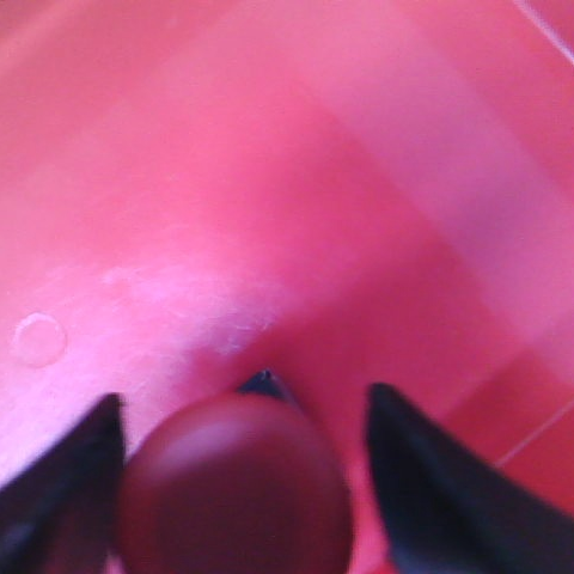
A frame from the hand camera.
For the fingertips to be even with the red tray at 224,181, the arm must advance 76 mm.
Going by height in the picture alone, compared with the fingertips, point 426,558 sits lower.
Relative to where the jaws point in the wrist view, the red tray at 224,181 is 35 mm up.
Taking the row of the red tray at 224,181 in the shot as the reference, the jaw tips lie below it.
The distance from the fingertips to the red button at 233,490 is 26 mm.
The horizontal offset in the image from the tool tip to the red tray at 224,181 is 9 mm left.
